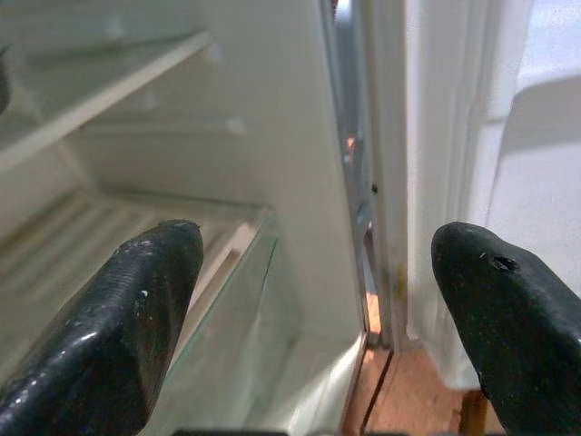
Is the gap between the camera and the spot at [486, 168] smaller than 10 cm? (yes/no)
no
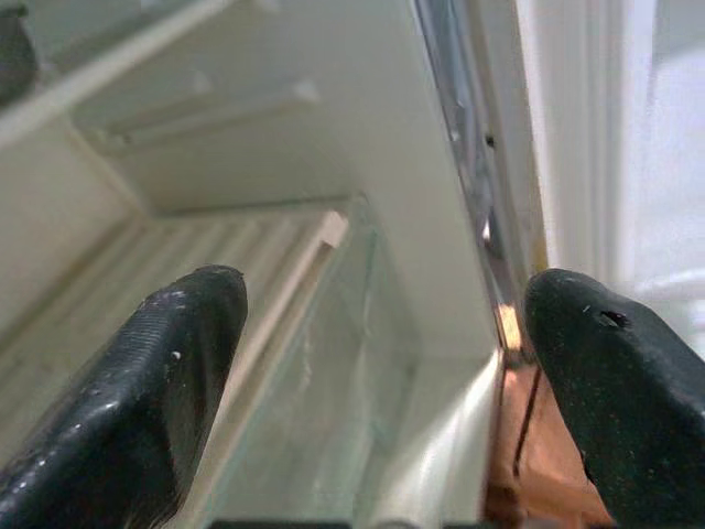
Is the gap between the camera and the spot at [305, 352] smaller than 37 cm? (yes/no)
yes
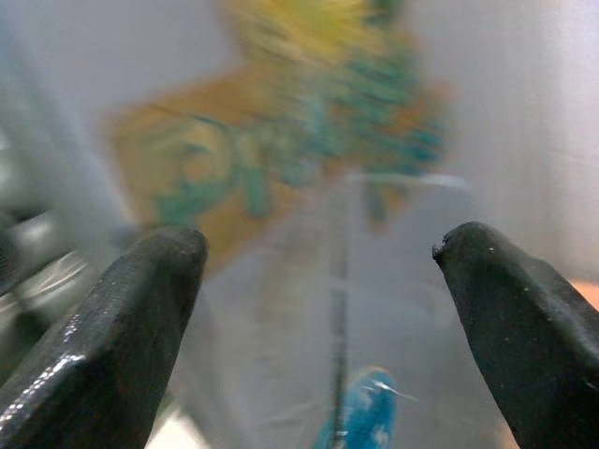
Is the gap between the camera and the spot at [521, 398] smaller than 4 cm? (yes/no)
no
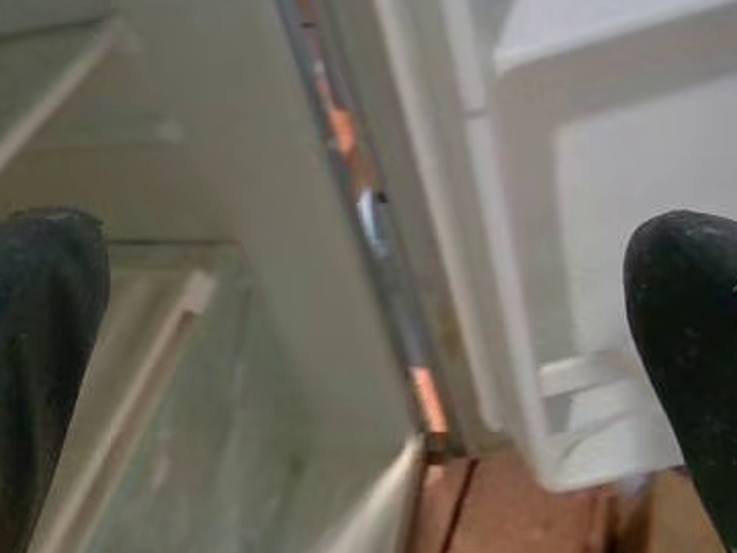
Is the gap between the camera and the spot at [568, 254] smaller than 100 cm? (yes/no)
yes
